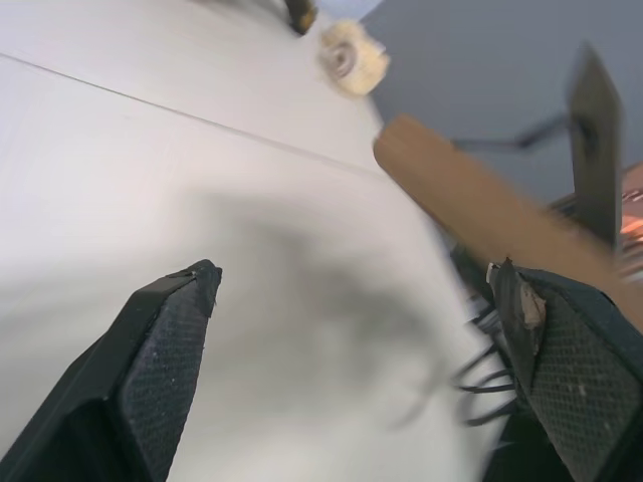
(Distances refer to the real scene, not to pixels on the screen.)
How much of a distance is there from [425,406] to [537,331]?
0.284 metres

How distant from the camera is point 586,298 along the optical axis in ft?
0.235

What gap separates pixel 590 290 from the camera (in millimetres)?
74

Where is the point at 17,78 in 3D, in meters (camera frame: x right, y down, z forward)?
(-0.148, -0.080, 0.191)

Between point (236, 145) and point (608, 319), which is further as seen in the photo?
point (236, 145)

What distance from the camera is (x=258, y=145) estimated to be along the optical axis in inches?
13.04

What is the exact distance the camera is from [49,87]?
0.202 m

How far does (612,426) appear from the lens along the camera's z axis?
6.1 cm

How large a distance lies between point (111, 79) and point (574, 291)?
264 millimetres

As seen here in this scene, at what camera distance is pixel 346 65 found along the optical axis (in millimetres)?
543

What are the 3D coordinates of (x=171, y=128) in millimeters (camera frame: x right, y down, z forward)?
(-99, -76, 260)

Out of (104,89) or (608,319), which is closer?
(608,319)

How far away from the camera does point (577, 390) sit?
0.069m

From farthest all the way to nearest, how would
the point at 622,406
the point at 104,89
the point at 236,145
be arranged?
1. the point at 236,145
2. the point at 104,89
3. the point at 622,406

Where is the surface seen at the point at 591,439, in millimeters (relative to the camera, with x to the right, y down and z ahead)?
(45, 33, 66)

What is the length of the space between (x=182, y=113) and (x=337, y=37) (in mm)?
357

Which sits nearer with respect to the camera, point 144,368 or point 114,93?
point 144,368

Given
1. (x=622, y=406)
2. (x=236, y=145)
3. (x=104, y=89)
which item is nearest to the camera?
(x=622, y=406)

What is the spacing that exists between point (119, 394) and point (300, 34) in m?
0.562

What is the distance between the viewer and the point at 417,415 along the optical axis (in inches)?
12.58

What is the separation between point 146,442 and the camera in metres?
0.063

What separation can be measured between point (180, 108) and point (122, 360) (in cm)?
25.1

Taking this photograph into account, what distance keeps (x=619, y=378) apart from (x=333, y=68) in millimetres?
561
